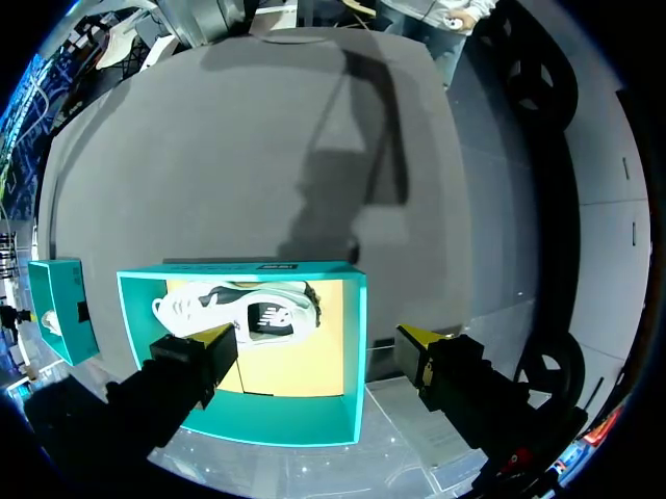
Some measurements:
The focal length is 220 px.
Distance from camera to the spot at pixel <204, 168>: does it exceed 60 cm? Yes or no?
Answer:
no
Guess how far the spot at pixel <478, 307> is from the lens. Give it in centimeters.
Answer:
55.2 cm
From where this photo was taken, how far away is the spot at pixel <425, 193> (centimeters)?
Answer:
39.3 cm
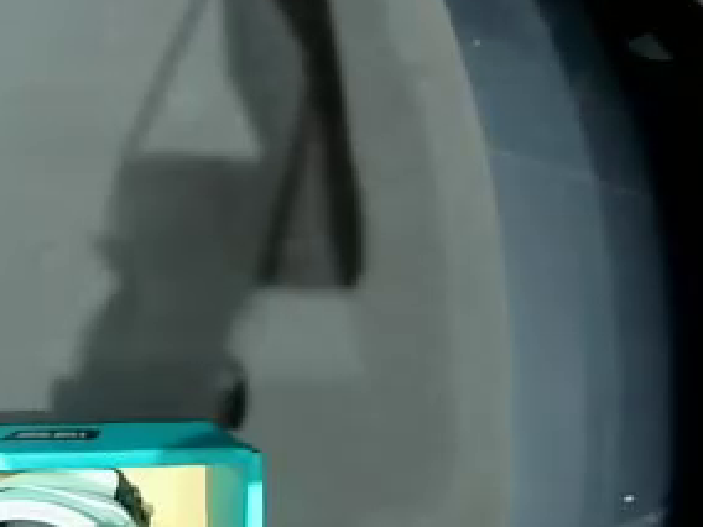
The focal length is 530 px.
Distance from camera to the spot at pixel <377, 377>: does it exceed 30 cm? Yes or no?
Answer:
yes
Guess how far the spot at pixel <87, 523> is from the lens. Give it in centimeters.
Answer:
23.3 cm
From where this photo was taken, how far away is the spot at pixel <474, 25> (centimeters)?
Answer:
166.2 cm
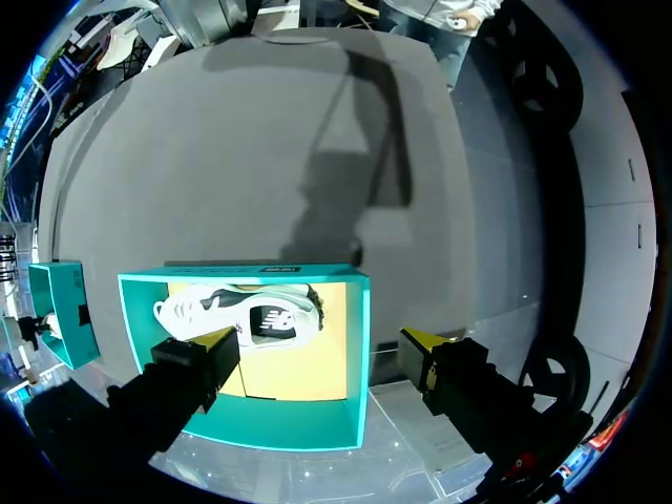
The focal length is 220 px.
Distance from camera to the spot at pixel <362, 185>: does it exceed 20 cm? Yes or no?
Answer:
yes
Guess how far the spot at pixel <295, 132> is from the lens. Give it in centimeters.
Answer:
37.3 cm
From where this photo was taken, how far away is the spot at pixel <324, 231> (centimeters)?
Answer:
38.2 cm
